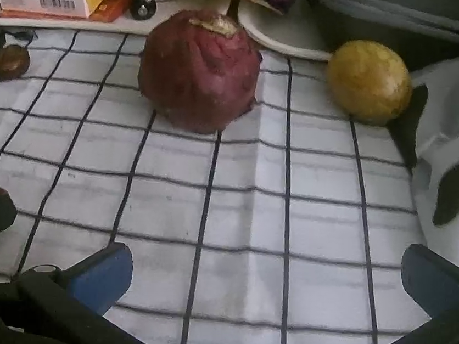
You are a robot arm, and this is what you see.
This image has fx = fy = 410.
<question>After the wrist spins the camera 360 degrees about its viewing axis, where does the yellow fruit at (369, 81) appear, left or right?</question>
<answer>right</answer>
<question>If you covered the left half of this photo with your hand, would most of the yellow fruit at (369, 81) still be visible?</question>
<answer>yes</answer>
